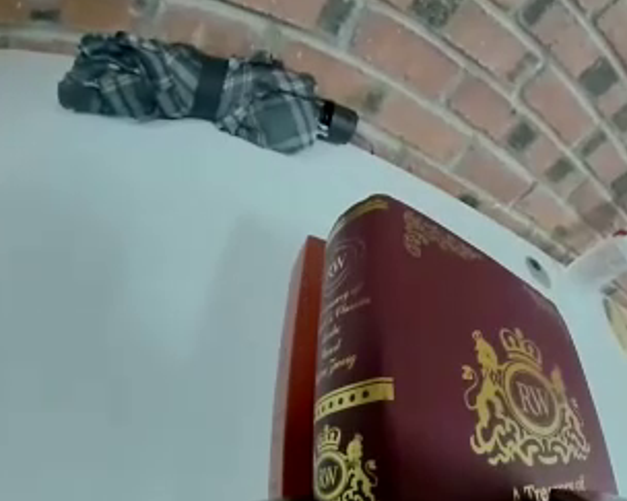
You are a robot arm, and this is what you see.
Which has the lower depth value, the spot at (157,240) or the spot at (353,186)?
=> The spot at (157,240)
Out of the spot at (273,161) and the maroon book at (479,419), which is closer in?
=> The maroon book at (479,419)
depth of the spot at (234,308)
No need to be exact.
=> 186 mm
